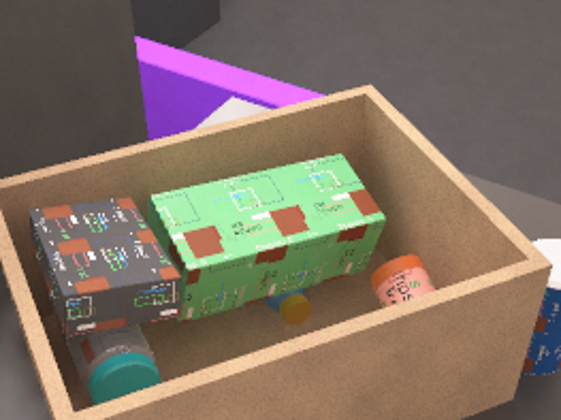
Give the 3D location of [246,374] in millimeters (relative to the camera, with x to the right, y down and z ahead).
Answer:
(-24, 117, 609)

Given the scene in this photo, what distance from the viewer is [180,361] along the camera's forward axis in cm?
83.1

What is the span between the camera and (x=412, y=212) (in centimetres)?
86.1

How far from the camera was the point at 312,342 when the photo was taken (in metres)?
0.627

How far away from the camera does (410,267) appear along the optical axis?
0.833 meters

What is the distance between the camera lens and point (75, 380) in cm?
81.3

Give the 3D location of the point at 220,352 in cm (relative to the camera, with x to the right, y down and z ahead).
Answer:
(-5.9, 14.0, 84.0)

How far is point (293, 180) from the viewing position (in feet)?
2.755

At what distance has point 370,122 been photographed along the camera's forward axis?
899 mm

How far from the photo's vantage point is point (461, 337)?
0.699 m

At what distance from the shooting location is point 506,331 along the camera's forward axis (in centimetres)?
72.2

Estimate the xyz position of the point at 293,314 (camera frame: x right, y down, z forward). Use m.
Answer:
(0.013, 0.103, 0.849)
